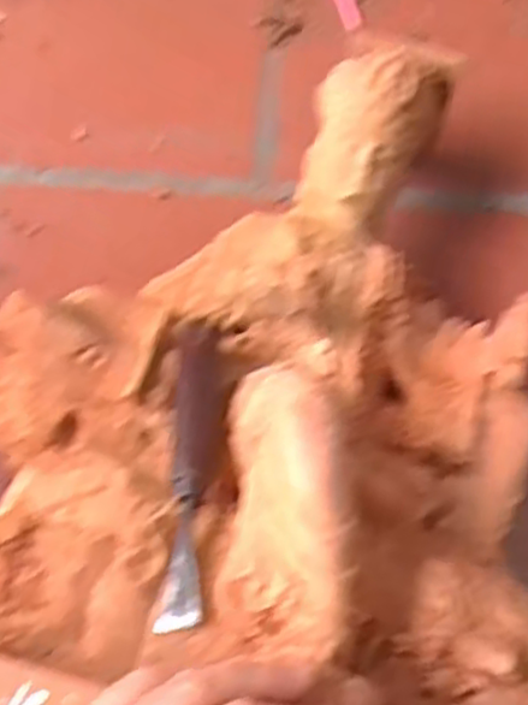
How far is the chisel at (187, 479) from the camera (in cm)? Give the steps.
Edges: (205, 324), (177, 631)
True size ≈ 15.4 cm
Size in pixels = sqrt((205 - 177)^2 + (631 - 324)^2) = 308 px
Focal length ≈ 850 px
Distance from the camera = focal length * true size / size in pixels = 850 * 15.4 / 308 = 42.5 cm
